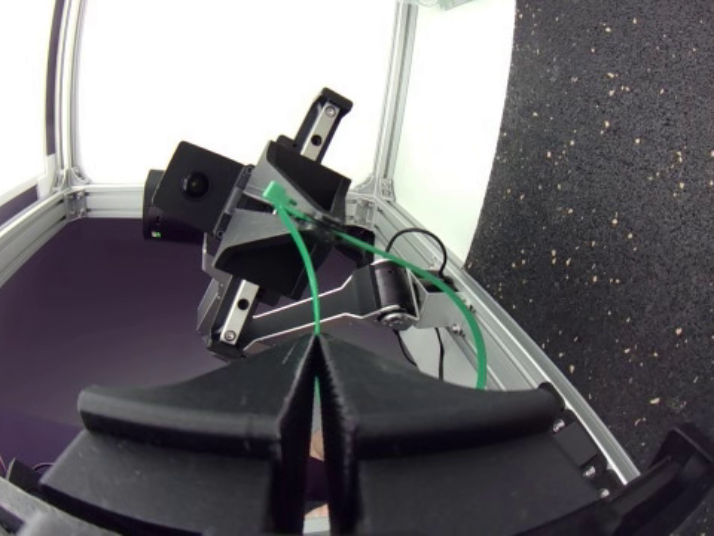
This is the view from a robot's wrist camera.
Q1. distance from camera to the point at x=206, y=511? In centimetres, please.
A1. Roughly 3.0 centimetres.

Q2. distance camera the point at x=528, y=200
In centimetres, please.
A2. I'd say 35.2 centimetres.

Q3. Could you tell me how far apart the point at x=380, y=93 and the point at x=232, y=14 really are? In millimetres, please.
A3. Approximately 373 millimetres.

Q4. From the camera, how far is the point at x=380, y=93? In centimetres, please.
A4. Looks like 68.9 centimetres.

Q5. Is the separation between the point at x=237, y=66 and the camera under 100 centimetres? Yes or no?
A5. Yes.

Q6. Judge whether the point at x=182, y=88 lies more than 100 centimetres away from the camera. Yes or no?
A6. No.

